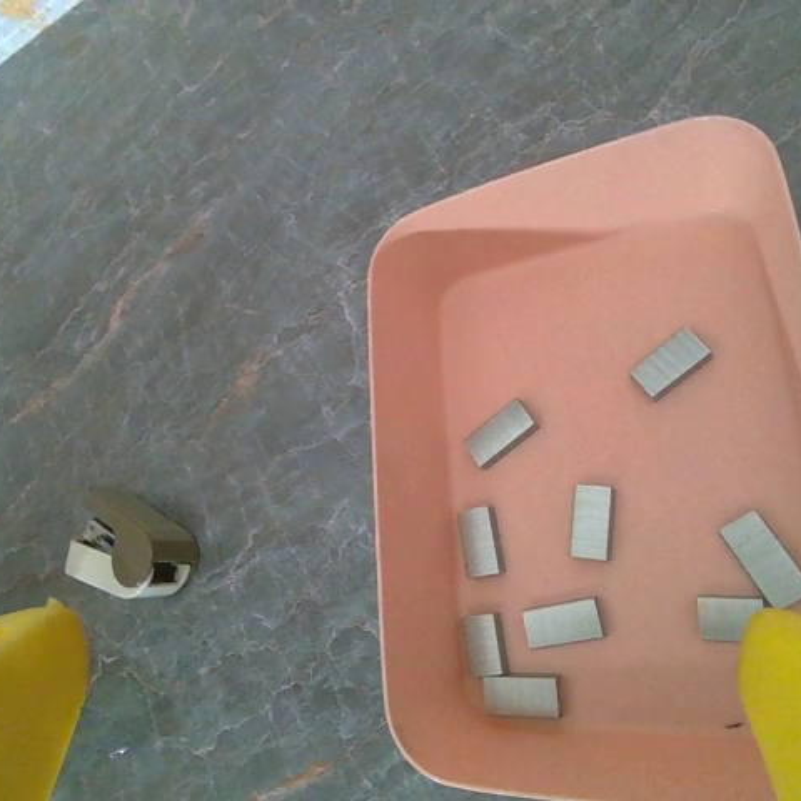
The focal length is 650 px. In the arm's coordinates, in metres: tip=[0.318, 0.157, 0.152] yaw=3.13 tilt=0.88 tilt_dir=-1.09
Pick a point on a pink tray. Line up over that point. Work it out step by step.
Pink tray: pixel (528, 287)
Where the gripper would land: (624, 611)
Offset right in the image ≈ -0.023 m
Offset up in the image ≈ 0.117 m
Image right, in the arm's axes = (cos(yaw), sin(yaw)) = (cos(3.13), sin(3.13)) = (-1.000, 0.012)
Image up, in the arm's axes = (-sin(yaw), cos(yaw)) = (-0.012, -1.000)
Move = offset right × image right + offset up × image up = -0.023 × (-1.000, 0.012) + 0.117 × (-0.012, -1.000) = (0.022, -0.117) m
New position = tip + move = (0.318, 0.157) + (0.022, -0.117) = (0.340, 0.040) m
Distance to move = √(0.022² + (-0.117)²) = 0.119 m
Lined up before the move (within 0.02 m)? 0.119 ≥ 0.02, so no
